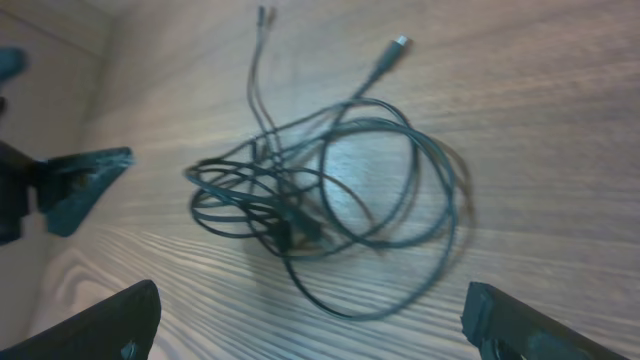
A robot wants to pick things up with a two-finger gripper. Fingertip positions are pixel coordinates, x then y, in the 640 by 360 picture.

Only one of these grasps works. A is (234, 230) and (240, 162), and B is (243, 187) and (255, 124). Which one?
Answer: A

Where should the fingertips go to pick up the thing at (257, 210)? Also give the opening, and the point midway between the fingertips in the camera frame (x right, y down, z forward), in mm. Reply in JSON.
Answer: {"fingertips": [[216, 209], [228, 165]], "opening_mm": 43, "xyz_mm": [-89, 7, 306]}

